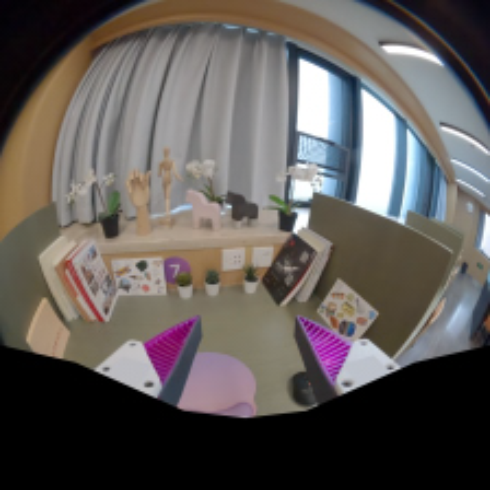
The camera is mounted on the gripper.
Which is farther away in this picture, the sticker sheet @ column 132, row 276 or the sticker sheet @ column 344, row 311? The sticker sheet @ column 132, row 276
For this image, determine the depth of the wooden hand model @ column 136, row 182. 580 millimetres
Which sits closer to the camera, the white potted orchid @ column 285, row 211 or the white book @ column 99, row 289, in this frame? The white book
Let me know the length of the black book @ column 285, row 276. 233 millimetres
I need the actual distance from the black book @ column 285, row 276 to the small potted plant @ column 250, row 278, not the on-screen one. 140 millimetres
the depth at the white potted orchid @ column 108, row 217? 584 millimetres
